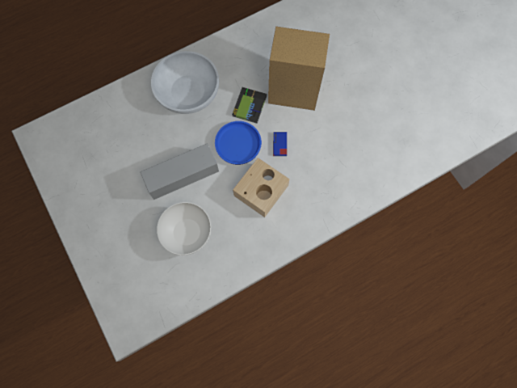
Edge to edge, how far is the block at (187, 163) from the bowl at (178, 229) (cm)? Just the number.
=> 3.9
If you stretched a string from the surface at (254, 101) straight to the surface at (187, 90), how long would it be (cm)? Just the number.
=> 15.4
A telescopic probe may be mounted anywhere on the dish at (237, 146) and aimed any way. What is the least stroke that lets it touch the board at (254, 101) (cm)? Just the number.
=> 1.1
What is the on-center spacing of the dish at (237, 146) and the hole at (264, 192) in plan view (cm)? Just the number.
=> 13.1
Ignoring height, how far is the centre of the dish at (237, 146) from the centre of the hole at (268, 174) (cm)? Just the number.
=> 10.4
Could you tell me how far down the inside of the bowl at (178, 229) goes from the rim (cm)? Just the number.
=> 3.5
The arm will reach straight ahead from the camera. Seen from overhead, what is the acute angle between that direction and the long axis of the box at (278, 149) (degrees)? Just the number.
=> 1
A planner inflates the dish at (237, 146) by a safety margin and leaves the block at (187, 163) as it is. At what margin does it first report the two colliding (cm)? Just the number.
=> 1.2
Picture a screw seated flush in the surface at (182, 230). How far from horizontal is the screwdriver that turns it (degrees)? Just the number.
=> 90
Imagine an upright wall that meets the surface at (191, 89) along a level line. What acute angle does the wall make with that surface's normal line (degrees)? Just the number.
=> 0
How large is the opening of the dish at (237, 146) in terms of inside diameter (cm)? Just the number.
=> 9.2
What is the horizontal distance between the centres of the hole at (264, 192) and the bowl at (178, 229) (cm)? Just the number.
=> 17.3
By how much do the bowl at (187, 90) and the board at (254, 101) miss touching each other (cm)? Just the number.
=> 4.7
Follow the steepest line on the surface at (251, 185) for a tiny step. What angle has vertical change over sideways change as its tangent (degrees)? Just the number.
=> 1
